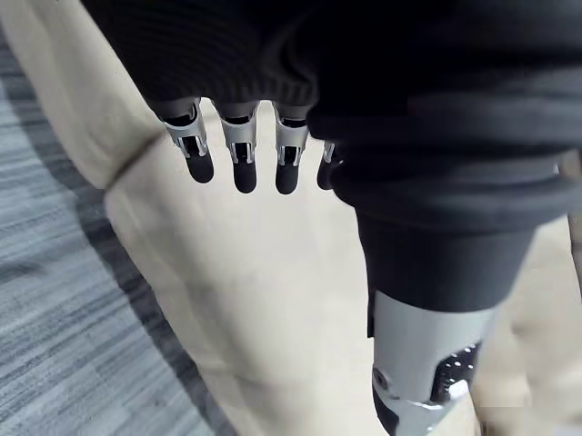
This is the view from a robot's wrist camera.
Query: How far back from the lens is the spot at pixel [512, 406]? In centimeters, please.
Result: 83.8 centimeters
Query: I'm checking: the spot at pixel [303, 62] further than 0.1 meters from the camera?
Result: no
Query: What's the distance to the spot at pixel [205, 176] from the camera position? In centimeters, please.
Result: 17.5 centimeters
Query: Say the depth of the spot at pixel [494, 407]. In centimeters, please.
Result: 85.6 centimeters
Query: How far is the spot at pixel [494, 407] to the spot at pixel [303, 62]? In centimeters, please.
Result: 117.1 centimeters
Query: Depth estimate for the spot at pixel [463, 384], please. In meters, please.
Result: 0.079 meters
